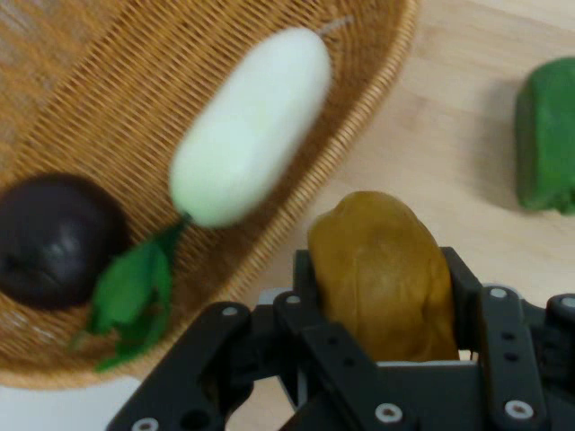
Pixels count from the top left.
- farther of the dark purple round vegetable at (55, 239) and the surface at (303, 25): surface at (303, 25)
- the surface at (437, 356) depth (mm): 147
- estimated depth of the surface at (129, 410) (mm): 103
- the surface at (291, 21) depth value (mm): 368
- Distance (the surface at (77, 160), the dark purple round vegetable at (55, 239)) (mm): 101
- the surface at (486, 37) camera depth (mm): 350
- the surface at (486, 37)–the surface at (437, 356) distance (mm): 267
